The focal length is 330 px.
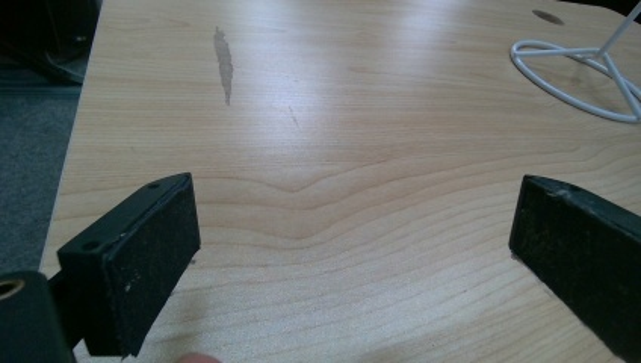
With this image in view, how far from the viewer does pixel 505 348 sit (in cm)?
12.1

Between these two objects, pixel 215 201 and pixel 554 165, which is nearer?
pixel 215 201

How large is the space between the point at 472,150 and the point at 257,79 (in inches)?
5.51

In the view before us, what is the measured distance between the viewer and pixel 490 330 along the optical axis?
0.12 m

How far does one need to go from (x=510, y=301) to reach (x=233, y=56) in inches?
8.09

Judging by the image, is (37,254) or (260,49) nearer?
(260,49)

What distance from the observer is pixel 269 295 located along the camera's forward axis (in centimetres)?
11.6

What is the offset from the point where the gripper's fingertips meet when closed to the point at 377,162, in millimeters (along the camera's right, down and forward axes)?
(20, -12, 64)

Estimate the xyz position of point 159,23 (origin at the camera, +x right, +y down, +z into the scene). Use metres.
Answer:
(-0.110, -0.108, 0.223)

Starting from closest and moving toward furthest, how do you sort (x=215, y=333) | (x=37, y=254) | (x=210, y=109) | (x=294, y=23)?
1. (x=215, y=333)
2. (x=210, y=109)
3. (x=294, y=23)
4. (x=37, y=254)

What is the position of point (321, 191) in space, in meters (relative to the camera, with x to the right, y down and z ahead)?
(0.000, 0.004, 0.154)

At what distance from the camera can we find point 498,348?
4.76 inches

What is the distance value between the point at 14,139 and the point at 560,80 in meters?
1.31

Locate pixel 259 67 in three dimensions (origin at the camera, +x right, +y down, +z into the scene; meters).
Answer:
(-0.040, -0.074, 0.212)

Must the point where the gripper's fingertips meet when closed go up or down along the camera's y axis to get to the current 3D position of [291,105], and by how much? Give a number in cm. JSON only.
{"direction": "up", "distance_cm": 4.7}

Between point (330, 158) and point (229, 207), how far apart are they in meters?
0.06

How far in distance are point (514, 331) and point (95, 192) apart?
173 millimetres

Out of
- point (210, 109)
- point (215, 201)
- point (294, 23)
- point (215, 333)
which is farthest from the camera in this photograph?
point (294, 23)

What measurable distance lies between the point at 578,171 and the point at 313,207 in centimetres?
18.4

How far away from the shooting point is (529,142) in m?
0.22

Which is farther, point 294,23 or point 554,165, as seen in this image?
point 294,23

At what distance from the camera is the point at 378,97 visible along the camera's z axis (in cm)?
21.9

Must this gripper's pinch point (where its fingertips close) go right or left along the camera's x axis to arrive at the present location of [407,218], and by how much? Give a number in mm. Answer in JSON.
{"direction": "right", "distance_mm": 31}

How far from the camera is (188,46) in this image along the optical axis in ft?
0.69

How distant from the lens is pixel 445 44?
30.7cm

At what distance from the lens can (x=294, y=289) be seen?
120mm

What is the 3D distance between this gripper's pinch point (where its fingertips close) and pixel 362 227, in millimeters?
39
